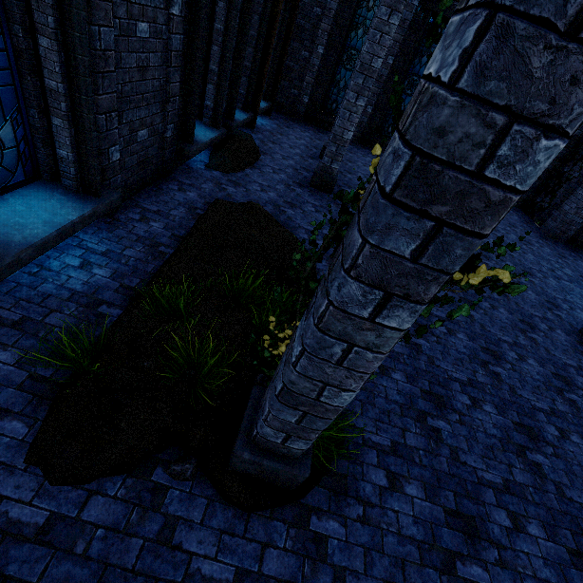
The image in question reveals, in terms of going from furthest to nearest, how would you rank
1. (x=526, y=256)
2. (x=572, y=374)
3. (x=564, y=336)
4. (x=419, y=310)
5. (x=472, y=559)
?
(x=526, y=256) → (x=564, y=336) → (x=572, y=374) → (x=472, y=559) → (x=419, y=310)

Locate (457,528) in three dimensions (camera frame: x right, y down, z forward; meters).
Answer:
(1.73, 2.48, 3.22)

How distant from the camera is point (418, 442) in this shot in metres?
3.82

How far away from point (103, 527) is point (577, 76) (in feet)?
12.1

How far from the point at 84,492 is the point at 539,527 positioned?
476cm

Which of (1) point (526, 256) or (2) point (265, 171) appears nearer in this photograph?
(2) point (265, 171)

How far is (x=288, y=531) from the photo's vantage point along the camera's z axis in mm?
2741

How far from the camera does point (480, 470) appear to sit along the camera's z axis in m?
3.81

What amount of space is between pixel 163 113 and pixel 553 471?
852cm

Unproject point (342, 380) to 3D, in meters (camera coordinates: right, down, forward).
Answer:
(0.32, 0.55, 1.89)

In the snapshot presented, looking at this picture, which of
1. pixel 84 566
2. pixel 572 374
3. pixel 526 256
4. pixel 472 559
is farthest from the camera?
pixel 526 256

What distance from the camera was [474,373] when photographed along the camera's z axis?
512 cm

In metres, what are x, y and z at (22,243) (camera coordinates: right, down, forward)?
(-2.99, -0.53, 3.35)

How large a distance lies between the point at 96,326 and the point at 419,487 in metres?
3.99

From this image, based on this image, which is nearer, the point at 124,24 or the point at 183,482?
the point at 183,482

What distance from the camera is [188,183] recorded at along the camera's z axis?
6.81 m

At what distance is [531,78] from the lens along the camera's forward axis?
899mm

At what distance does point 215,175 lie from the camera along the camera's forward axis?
7561 millimetres

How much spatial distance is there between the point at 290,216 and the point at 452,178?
630 cm

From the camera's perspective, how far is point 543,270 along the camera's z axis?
32.9ft

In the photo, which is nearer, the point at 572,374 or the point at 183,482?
the point at 183,482

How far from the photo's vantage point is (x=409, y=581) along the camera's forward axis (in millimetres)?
2757

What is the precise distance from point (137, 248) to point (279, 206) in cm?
367
